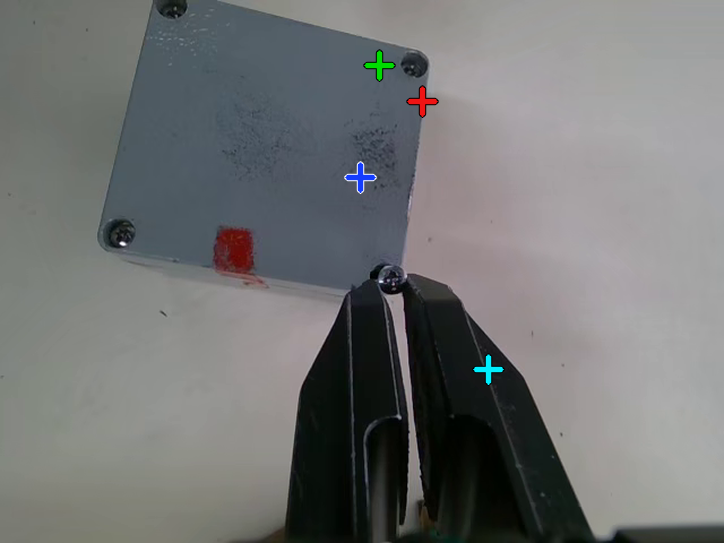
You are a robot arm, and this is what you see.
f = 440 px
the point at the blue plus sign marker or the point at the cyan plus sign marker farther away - The point at the blue plus sign marker.
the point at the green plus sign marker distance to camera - 127 millimeters.
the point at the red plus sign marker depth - 127 millimeters.
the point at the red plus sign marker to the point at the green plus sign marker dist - 16 millimeters.
